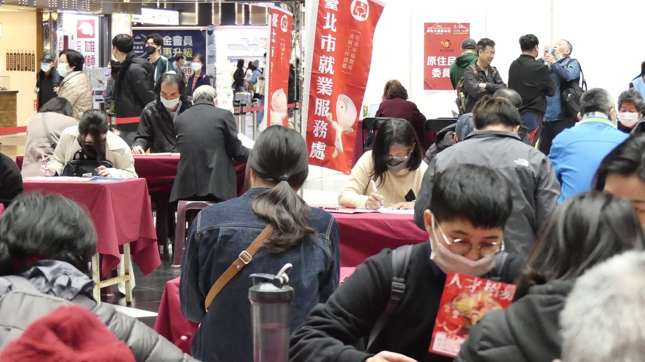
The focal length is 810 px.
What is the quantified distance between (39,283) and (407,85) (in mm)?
10119

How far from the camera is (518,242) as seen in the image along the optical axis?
144 inches

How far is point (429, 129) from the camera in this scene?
913 cm

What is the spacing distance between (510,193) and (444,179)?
168 mm

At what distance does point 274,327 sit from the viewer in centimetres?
189

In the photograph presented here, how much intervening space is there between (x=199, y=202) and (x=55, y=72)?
767 cm

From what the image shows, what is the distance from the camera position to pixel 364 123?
358 inches

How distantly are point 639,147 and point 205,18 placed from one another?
75.4 ft

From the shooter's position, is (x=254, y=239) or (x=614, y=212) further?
(x=254, y=239)

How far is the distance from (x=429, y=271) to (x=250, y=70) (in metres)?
16.8

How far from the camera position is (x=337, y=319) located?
2.04 meters

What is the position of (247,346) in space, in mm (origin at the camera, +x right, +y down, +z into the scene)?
(-248, 547, 2693)

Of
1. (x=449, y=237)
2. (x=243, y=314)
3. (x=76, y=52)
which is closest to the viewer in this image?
(x=449, y=237)

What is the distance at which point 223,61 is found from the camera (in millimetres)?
21182

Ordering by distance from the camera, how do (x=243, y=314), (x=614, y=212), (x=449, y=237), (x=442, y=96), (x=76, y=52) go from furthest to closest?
(x=442, y=96)
(x=76, y=52)
(x=243, y=314)
(x=449, y=237)
(x=614, y=212)

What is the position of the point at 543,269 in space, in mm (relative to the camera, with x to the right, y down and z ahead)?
(435, 175, 1601)

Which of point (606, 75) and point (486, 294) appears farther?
point (606, 75)

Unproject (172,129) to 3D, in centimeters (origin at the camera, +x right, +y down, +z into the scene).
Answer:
(-139, -47, 754)

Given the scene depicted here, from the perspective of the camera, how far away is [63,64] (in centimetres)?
1340

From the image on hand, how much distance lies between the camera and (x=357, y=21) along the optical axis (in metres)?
5.80

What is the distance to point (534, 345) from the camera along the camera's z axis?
1.42 m

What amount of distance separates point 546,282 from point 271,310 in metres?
0.63

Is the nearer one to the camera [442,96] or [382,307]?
[382,307]
